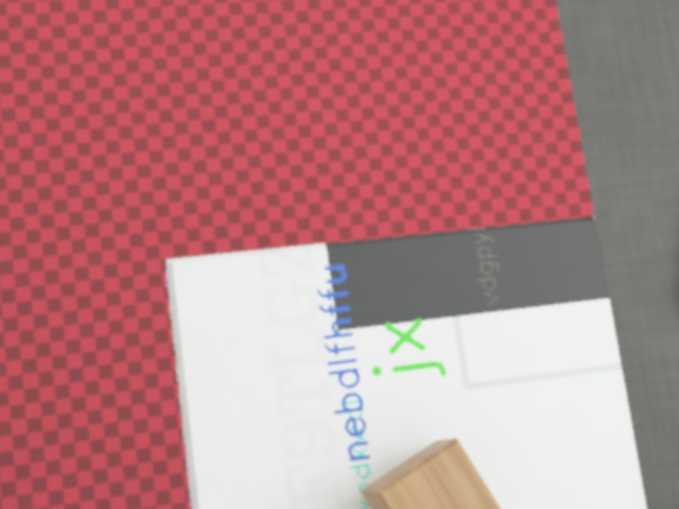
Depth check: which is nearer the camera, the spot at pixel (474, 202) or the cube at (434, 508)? cube at (434, 508)
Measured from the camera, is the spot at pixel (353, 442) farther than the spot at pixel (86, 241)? no
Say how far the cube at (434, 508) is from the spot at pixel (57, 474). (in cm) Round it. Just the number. 85
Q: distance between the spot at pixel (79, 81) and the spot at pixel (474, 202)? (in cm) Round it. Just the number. 45
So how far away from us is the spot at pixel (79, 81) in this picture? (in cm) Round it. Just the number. 121
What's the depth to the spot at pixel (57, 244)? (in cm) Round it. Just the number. 117
